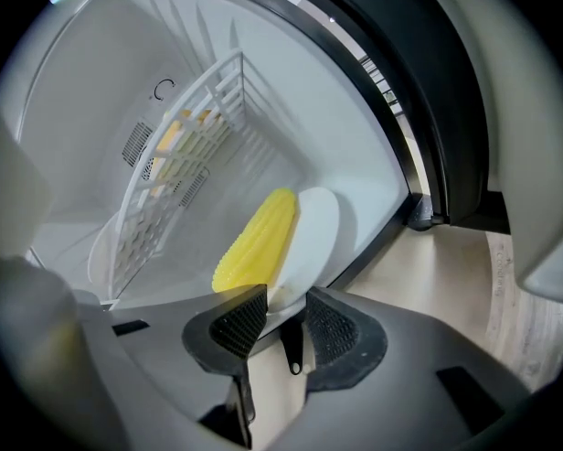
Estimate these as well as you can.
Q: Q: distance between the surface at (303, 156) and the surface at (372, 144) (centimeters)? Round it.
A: Looks like 12 centimeters.
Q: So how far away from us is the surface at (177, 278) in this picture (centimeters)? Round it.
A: 26 centimeters, roughly.
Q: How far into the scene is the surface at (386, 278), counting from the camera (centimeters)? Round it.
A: It's 11 centimeters away.
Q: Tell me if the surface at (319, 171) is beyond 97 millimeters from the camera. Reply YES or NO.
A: YES
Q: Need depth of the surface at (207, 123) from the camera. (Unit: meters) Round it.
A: The surface at (207, 123) sits about 0.12 meters away.
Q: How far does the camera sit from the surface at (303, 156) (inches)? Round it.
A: About 7 inches from the camera.
